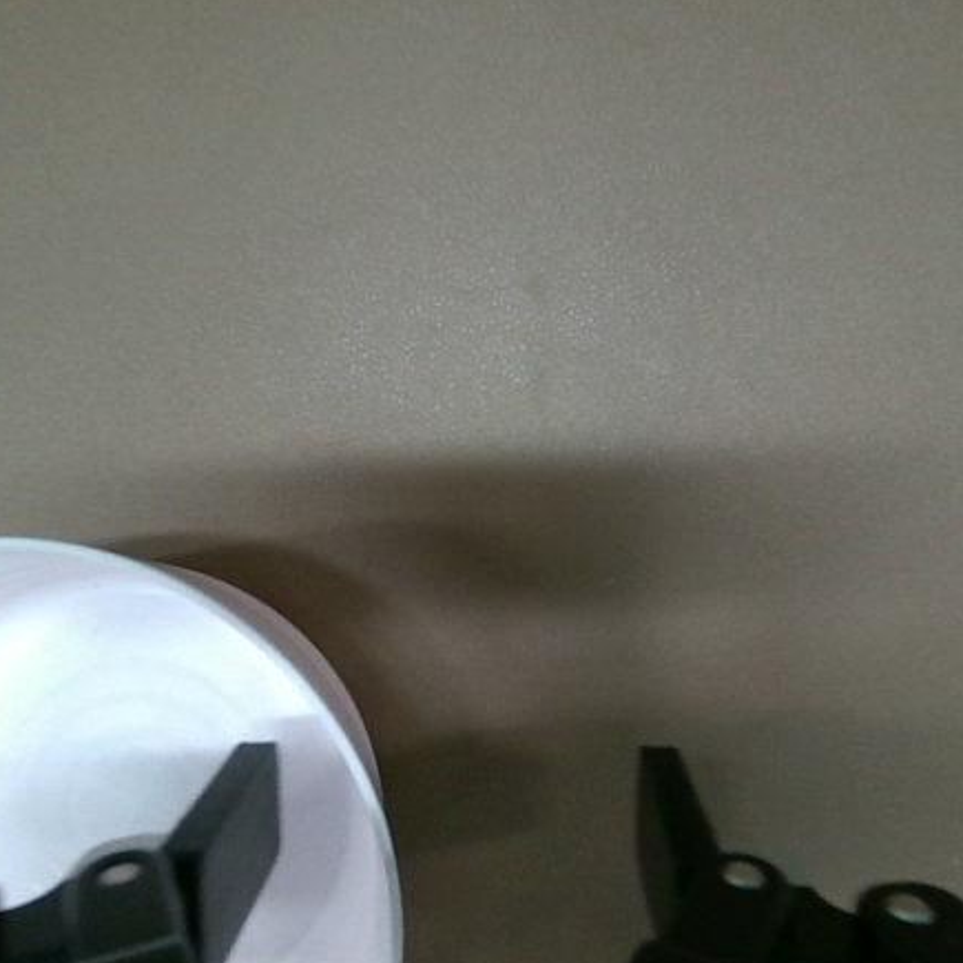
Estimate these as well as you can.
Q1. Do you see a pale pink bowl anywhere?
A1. yep

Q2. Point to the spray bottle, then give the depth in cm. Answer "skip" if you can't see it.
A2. skip

